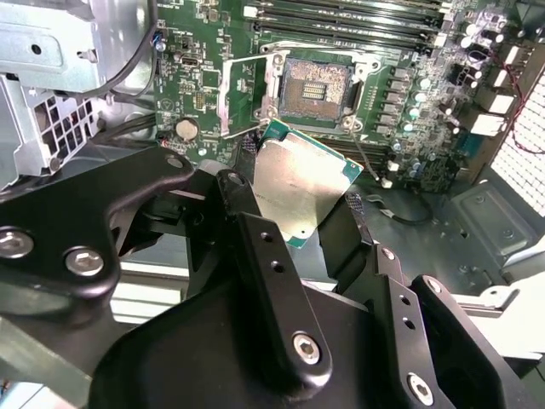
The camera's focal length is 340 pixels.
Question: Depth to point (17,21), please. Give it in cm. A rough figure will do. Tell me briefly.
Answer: Seen from the camera, point (17,21) lies at a depth of 20 centimeters.

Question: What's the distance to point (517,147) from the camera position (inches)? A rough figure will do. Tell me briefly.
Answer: From the viewpoint of this photo, point (517,147) is 11 inches away.

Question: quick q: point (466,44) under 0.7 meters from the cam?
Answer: yes

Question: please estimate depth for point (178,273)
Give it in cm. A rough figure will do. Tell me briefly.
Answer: From where the picture was taken, point (178,273) is about 23 centimeters away.

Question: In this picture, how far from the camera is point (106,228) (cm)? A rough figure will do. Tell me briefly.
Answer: From the lens, point (106,228) is about 7 centimeters away.

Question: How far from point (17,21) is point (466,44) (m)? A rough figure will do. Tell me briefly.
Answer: The distance separating point (466,44) and point (17,21) is roughly 0.32 meters.

